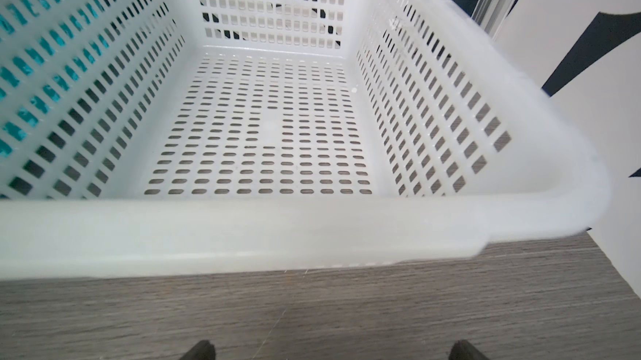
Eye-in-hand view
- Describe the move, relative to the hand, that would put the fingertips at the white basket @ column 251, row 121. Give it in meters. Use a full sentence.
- For the tool tip to get to the white basket, move it 0.082 metres left, 0.056 metres up and 0.178 metres forward.
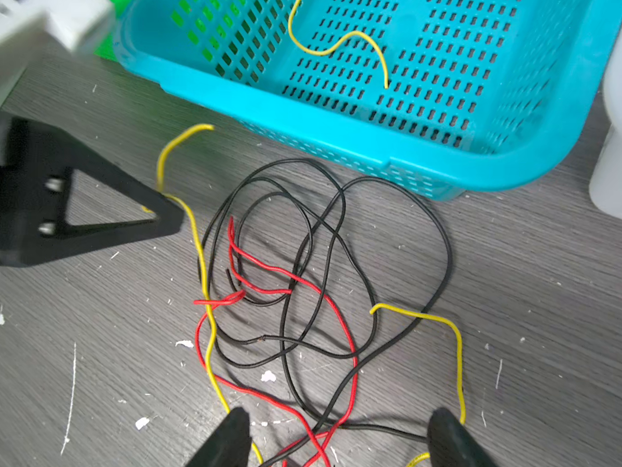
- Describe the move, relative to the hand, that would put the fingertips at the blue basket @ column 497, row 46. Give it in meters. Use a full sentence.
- For the tool tip to get to the blue basket, move it 0.118 metres right, 0.113 metres up and 0.217 metres forward.
